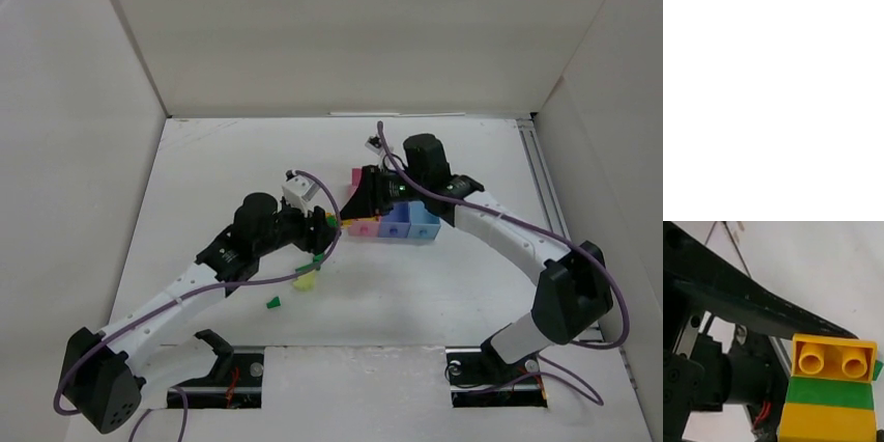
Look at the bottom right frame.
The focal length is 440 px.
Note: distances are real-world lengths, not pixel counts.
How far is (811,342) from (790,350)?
1.216ft

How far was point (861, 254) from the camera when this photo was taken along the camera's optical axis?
446mm

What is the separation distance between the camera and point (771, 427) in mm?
548

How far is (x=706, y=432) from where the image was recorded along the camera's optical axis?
72.2 centimetres

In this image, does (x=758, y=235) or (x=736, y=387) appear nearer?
(x=736, y=387)

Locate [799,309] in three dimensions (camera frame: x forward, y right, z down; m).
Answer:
(0.178, 0.010, -0.009)

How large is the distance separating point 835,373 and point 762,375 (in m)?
0.374

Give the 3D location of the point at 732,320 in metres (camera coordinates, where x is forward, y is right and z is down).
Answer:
(0.209, -0.018, -0.005)

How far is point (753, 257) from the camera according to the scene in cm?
63.7

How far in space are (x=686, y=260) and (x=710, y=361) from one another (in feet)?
1.032

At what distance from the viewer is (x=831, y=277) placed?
1.587 ft

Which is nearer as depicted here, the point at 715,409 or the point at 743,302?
the point at 743,302

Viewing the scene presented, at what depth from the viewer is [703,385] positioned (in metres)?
0.469

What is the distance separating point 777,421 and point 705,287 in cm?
38.6

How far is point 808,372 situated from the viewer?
164mm

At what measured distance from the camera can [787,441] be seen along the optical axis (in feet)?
0.444

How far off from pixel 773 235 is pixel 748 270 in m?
0.070

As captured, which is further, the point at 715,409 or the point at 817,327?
the point at 715,409

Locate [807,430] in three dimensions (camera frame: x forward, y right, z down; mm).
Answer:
(137, 11, 31)

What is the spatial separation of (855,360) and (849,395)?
0.061ft

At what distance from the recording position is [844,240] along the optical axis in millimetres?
471

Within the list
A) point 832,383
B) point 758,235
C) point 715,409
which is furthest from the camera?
point 758,235

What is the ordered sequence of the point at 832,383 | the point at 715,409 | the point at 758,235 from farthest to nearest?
the point at 758,235, the point at 715,409, the point at 832,383
